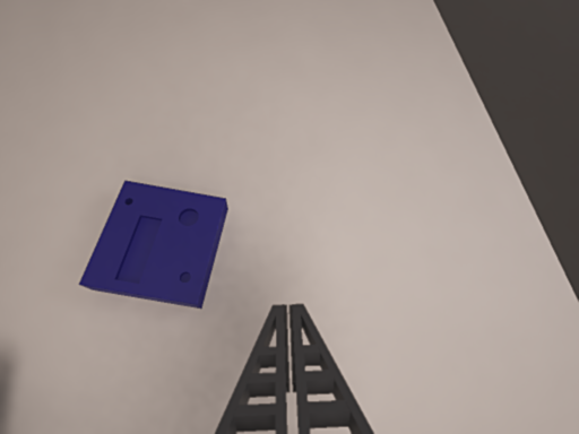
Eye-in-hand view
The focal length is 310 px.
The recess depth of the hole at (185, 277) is 4 mm.
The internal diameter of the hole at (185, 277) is 8 mm.
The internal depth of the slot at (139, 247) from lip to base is 4 mm.
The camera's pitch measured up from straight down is 25 deg.
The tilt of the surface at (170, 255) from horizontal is 0 deg.
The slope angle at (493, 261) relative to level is 0 deg.
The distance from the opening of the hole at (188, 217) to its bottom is 4 mm.
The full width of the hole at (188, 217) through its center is 15 mm.
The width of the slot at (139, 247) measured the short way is 18 mm.
